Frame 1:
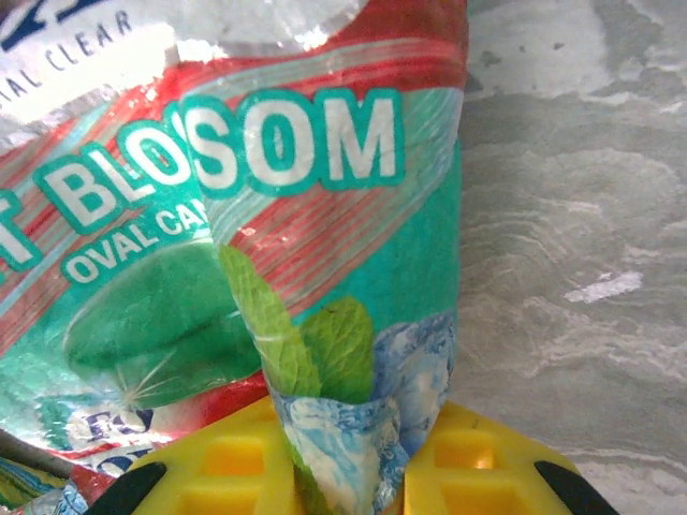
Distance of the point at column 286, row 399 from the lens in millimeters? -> 61 mm
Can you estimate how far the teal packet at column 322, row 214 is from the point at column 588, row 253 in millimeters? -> 70 mm
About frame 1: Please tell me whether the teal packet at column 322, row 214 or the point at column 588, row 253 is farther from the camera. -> The point at column 588, row 253
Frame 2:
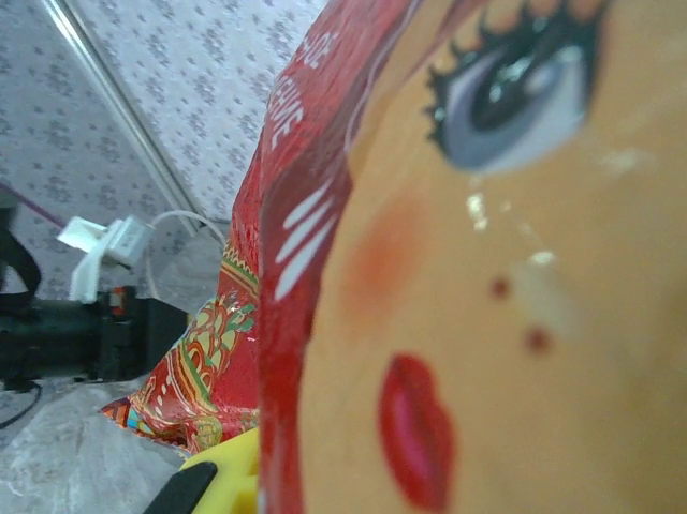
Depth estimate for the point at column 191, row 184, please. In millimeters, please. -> 880 mm
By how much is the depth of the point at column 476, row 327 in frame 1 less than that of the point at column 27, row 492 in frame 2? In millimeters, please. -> 468 mm
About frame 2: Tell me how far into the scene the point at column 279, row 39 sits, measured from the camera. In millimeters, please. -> 538 mm
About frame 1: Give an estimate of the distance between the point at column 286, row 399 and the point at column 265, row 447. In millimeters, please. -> 15 mm
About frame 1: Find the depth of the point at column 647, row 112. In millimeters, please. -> 83 mm
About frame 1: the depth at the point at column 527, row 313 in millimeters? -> 101 mm
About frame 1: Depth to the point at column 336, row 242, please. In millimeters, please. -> 55 mm
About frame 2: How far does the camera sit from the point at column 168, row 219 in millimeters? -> 907 mm
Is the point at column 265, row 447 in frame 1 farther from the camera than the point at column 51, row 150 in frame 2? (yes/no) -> No
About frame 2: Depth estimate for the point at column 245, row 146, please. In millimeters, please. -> 718 mm
